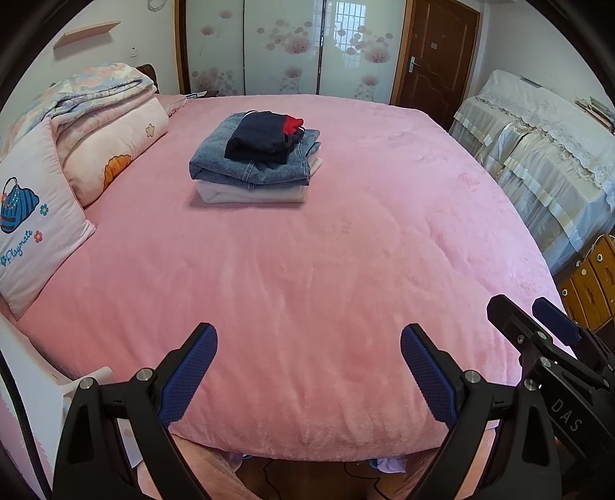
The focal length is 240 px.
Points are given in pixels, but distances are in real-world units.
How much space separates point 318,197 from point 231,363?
404mm

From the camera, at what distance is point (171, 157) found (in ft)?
2.208

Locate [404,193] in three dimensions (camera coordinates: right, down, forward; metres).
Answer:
(0.262, -0.179, 0.574)

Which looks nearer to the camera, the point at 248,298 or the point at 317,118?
the point at 248,298

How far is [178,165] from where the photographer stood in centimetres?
62.8

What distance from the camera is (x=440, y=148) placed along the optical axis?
0.833 metres

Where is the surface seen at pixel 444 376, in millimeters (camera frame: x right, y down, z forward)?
(46, 39, 63)

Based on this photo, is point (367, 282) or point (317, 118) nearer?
point (367, 282)

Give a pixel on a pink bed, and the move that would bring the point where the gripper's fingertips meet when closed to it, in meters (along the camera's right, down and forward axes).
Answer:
[346, 269], offset (0.068, -0.020, 0.272)

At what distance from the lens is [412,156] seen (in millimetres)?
737

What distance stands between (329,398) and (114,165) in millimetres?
912

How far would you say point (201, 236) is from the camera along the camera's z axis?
44.2cm

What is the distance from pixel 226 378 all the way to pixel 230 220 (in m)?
0.320

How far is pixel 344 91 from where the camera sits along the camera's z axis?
1.756 metres

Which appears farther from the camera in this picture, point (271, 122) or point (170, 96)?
point (170, 96)

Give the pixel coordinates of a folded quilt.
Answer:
[90,86]

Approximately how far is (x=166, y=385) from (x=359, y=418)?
27.8cm

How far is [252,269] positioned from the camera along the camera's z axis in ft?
1.303

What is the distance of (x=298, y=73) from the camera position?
5.372ft
